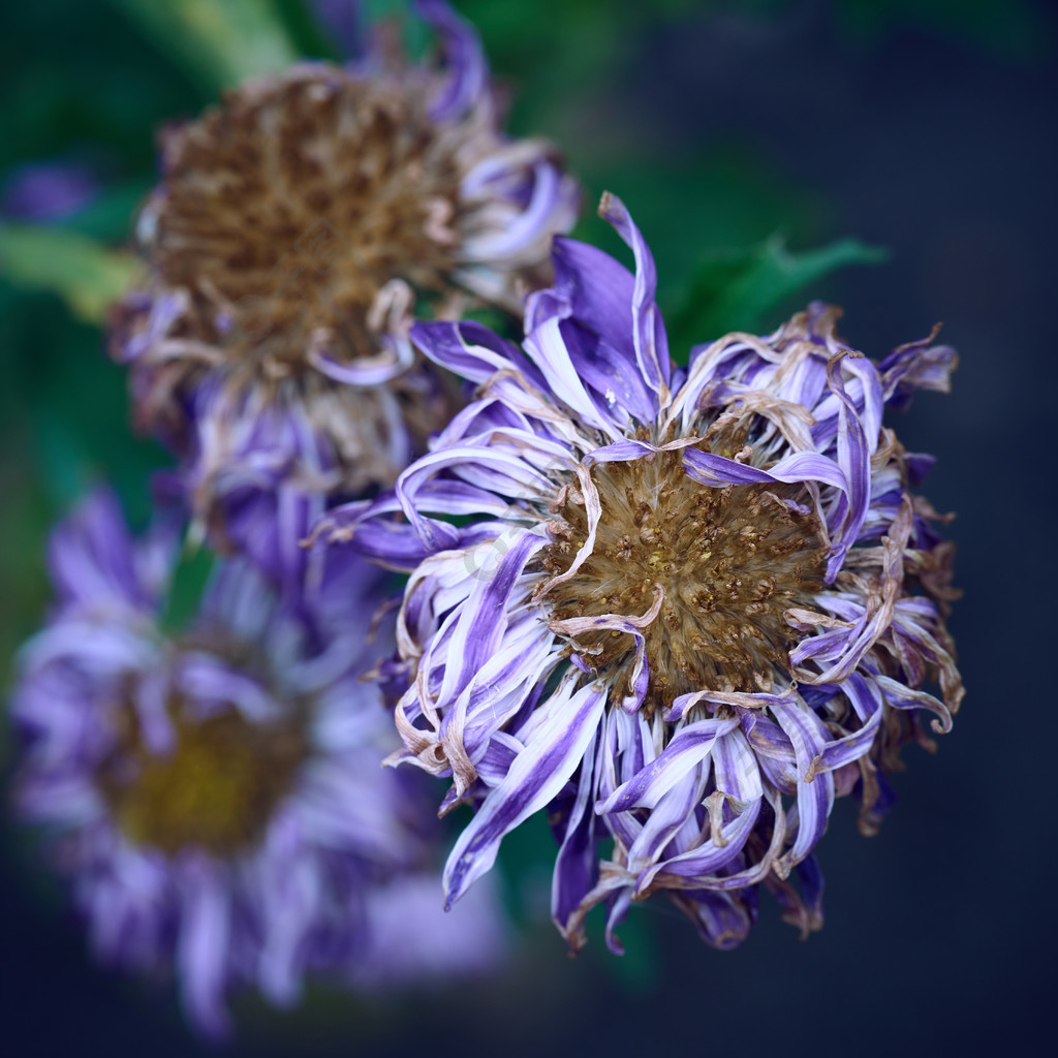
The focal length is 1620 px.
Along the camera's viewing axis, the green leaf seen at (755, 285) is 13 centimetres out.
